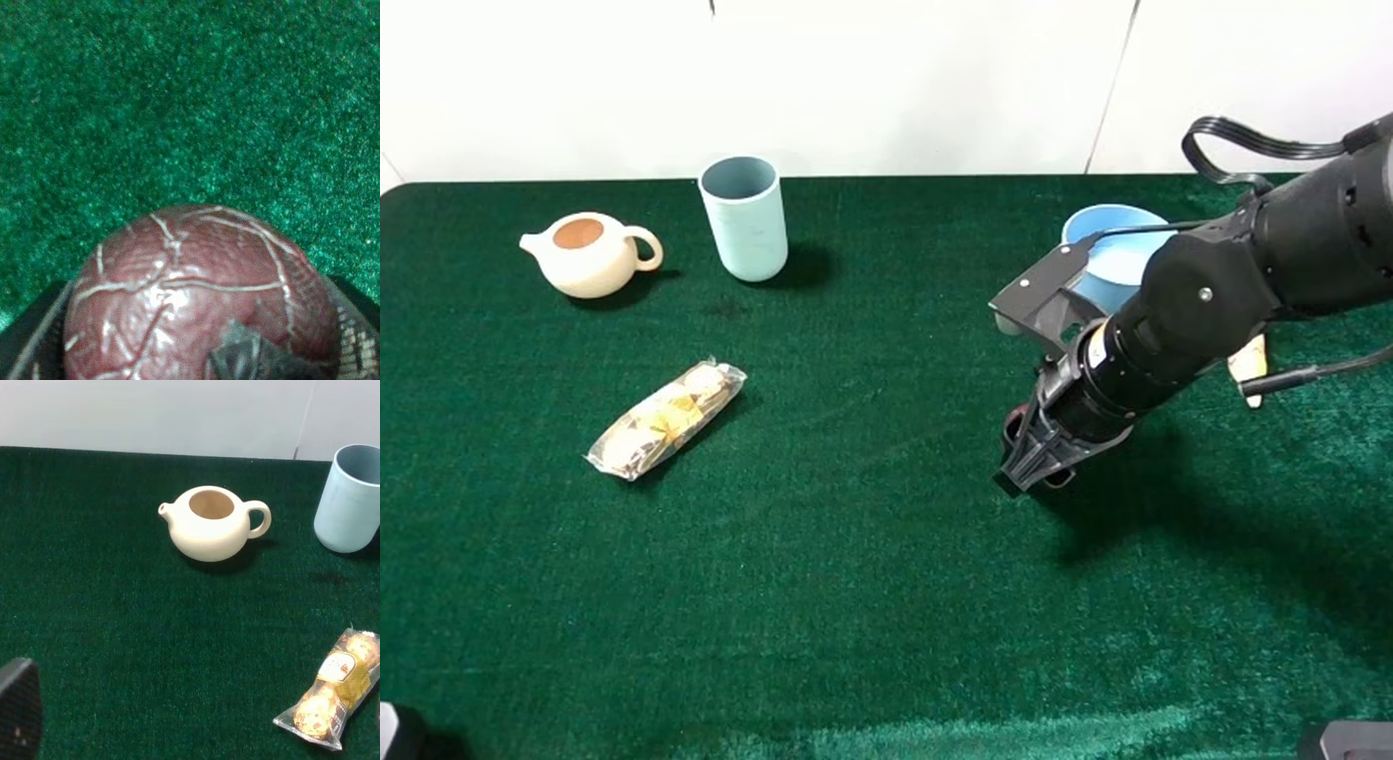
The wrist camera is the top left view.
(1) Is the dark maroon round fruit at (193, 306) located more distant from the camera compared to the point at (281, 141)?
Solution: no
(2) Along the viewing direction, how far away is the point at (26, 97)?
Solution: The point at (26, 97) sits about 13.0 cm away.
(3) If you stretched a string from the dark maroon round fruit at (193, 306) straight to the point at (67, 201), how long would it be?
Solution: The distance is about 6.6 cm.
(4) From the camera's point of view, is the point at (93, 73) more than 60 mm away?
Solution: yes
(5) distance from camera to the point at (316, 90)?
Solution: Looks like 13.5 cm.
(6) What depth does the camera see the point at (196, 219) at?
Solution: 9.2 cm from the camera.
